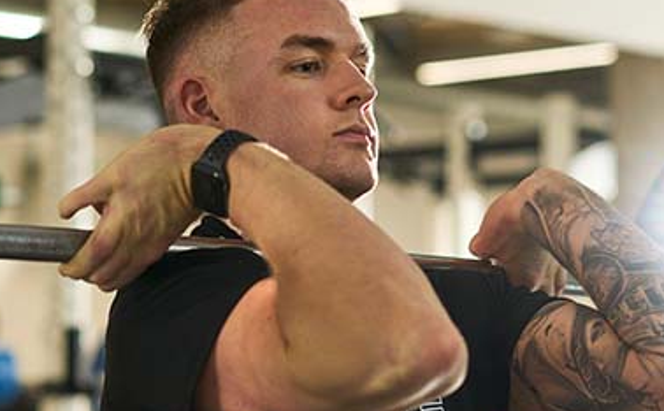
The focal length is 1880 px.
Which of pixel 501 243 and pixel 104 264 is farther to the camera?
pixel 501 243

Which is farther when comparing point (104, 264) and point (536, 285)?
point (536, 285)

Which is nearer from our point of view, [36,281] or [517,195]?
[517,195]

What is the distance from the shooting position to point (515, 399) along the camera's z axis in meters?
1.79

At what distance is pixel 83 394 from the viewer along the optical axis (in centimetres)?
473

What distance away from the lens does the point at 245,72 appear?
170 cm

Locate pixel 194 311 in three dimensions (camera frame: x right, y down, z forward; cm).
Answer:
(-11, 8, 149)

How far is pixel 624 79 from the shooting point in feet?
21.4

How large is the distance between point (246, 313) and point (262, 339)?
1.4 inches

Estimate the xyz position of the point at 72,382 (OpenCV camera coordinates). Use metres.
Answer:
(-0.65, 0.44, 4.70)

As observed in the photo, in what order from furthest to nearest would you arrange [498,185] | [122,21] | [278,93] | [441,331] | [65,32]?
[498,185] → [122,21] → [65,32] → [278,93] → [441,331]

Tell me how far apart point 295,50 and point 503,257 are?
0.98ft

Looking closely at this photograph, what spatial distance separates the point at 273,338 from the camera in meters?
1.42

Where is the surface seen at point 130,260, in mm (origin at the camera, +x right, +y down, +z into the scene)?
(-161, 44, 1505)

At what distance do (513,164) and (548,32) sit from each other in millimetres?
3237

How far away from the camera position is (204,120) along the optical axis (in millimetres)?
1736

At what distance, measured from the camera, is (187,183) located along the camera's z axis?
4.89 feet

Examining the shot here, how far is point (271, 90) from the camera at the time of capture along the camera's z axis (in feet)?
5.53

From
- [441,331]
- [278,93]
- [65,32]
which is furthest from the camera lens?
[65,32]

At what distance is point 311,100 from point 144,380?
12.6 inches

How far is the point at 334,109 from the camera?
167 centimetres

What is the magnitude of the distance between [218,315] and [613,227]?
18.4 inches

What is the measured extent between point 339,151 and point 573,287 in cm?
36
